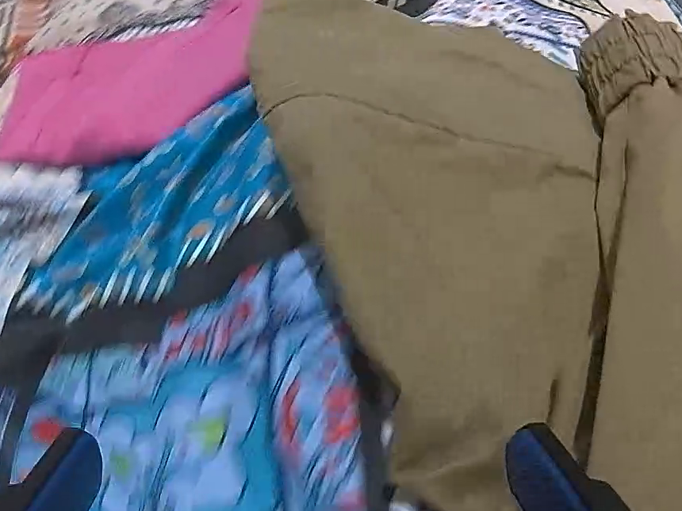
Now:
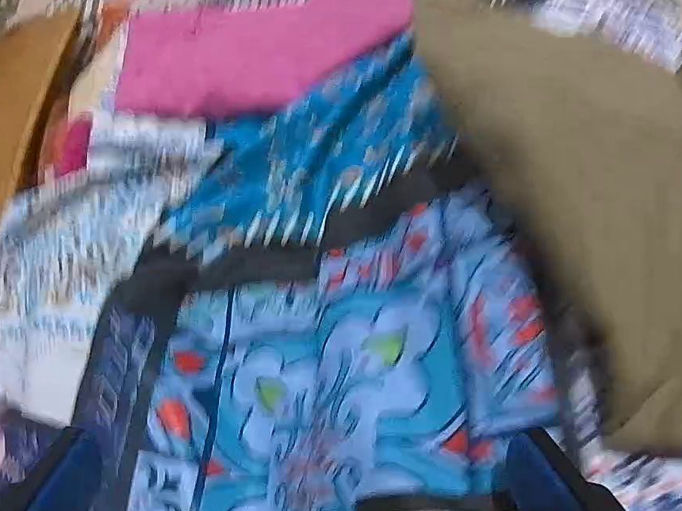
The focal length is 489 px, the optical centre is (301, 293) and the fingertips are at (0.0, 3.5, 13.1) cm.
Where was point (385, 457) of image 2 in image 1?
out of view
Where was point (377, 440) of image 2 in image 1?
out of view
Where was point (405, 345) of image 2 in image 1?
[228, 427]
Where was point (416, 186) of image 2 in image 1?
[253, 242]
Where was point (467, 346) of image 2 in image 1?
[278, 440]
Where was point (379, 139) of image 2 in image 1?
[232, 186]
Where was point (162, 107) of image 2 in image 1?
[38, 156]
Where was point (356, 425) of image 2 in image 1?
out of view
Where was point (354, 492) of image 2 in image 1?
out of view
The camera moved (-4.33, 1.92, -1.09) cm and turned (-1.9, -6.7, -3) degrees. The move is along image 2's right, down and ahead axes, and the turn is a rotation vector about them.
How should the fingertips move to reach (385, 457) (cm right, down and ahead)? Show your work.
In image 1: out of view, so can't triangulate
Depth by eye ≈ 13.7 cm
Right of the camera ≈ 2.5 cm
Down from the camera ≈ 4.9 cm
Offset = (right, down, depth) - fingertips = (2.5, 4.9, 13.7) - (0.0, 3.5, 13.1) = (2.5, 1.4, 0.6) cm
Between the fingers? maybe
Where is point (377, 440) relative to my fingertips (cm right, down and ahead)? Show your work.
In image 1: out of view, so can't triangulate
Depth by eye ≈ 14.1 cm
Right of the camera ≈ 2.3 cm
Down from the camera ≈ 4.4 cm
Offset = (right, down, depth) - fingertips = (2.3, 4.4, 14.1) - (0.0, 3.5, 13.1) = (2.3, 0.9, 1.0) cm
Between the fingers? maybe
